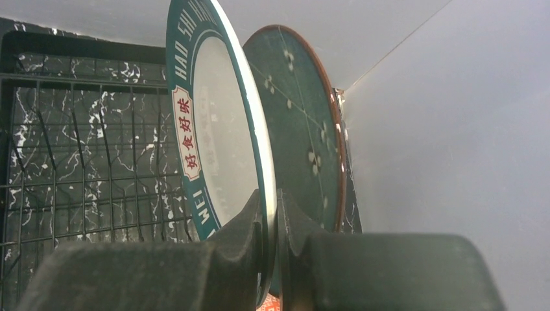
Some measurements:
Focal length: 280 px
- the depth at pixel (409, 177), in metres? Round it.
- Estimated at 0.58 metres.
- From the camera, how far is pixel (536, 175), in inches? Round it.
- About 16 inches.
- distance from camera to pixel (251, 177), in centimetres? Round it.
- Depth: 20 centimetres.
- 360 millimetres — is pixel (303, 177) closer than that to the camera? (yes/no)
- Yes.
